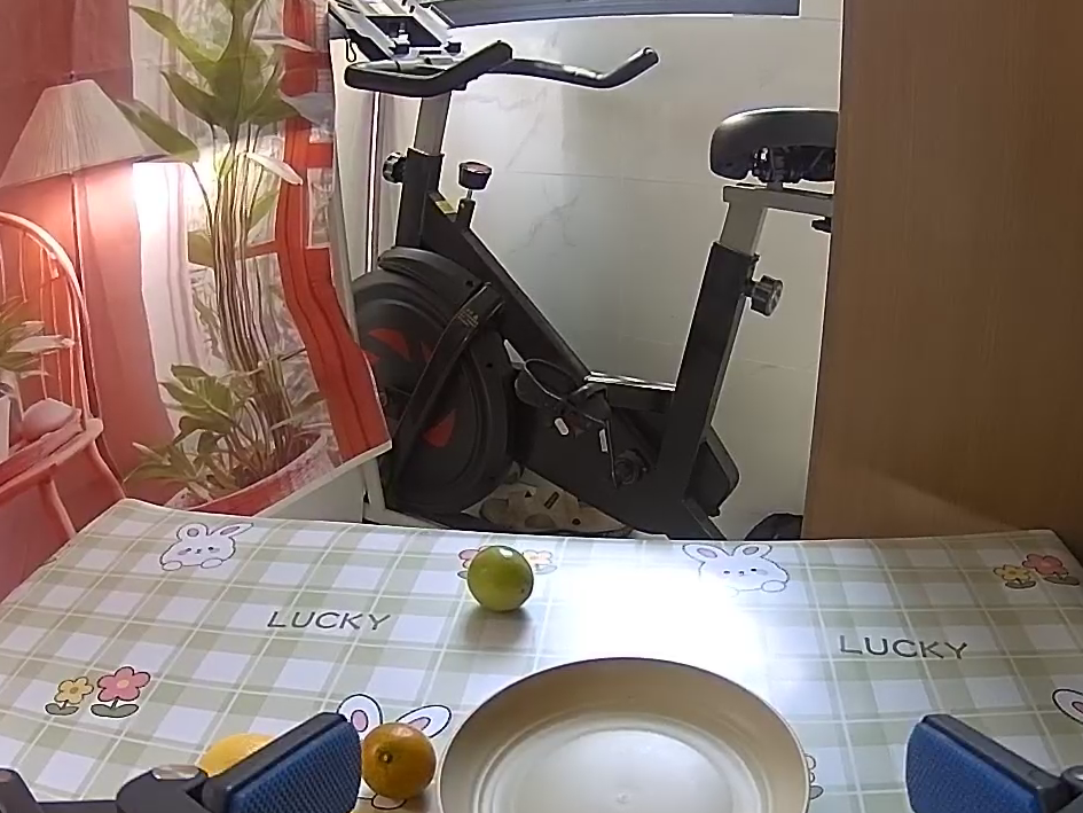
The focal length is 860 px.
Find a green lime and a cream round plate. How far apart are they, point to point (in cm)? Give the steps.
Green lime: at (497, 575), depth: about 58.3 cm
Cream round plate: at (612, 792), depth: about 44.3 cm
Offset across the image: about 13.5 cm
Depth offset = 58.3 - 44.3 = 14.0 cm
Distance = sqrt(offset across the image^2 + depth offset^2) = sqrt(13.5^2 + 14.0^2) = 19.4 cm
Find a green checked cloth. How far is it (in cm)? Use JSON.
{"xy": [166, 632], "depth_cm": 56.3}
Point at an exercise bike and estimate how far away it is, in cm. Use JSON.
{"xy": [485, 393], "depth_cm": 139.4}
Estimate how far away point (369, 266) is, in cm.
147.1
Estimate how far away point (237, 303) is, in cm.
120.5
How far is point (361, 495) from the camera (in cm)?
152.6
